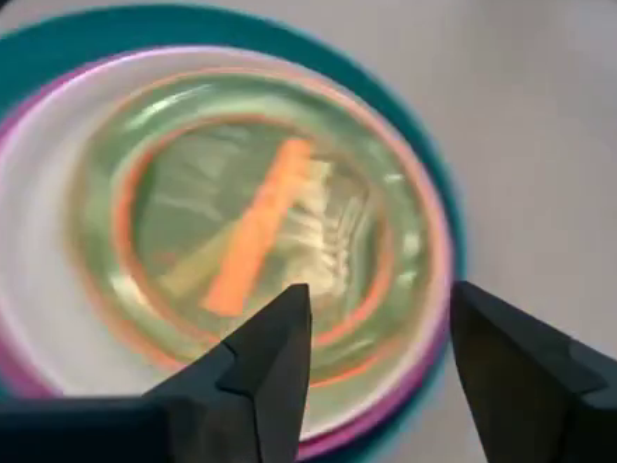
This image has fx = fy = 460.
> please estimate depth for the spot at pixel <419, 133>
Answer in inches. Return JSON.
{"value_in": 9.6}
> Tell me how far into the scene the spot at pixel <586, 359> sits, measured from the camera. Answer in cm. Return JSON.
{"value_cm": 6.6}
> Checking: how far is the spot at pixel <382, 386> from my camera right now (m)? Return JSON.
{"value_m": 0.168}
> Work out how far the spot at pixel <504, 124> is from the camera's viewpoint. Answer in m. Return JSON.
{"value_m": 0.326}
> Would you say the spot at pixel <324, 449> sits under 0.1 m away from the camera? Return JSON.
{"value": false}
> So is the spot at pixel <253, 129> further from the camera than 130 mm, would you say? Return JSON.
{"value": true}
